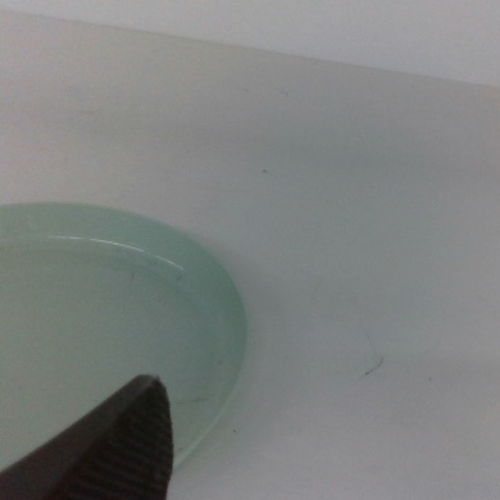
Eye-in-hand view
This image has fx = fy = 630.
Input: How far ahead of the fingertips, along the approach axis, is the mint-green bowl at (42, 334)?
Options: 15.5 cm | 10.8 cm
Output: 15.5 cm
Input: The gripper needs to line up with the mint-green bowl at (42, 334); what side-to-side move does that take?
Options: left 13.8 cm | right 13.8 cm
Output: left 13.8 cm
